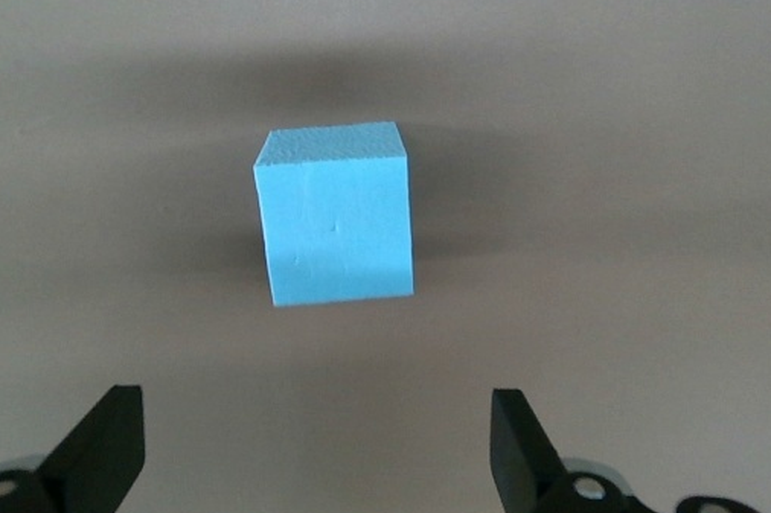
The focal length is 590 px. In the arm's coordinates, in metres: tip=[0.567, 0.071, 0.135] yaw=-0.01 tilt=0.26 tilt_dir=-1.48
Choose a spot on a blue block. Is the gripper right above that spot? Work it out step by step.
Blue block: pixel (335, 213)
Where the gripper would land: (325, 257)
Error right in the picture ~ 0.005 m
Error up in the picture ~ 0.019 m
Picture right, in the arm's axes = (cos(yaw), sin(yaw)) = (cos(-0.01), sin(-0.01)) = (1.000, -0.010)
Picture up, in the arm's axes = (-sin(yaw), cos(yaw)) = (0.010, 1.000)
Move = error right * picture right + error up * picture up = 0.005 * (1.000, -0.010) + 0.019 * (0.010, 1.000) = (0.005, 0.019) m
New position = tip + move = (0.567, 0.071) + (0.005, 0.019) = (0.572, 0.090) m
Distance to move = sqrt(0.005**2 + 0.019**2) = 0.01965 m
Lined up (within 0.02 m)? 0.01965 < 0.02, so yes
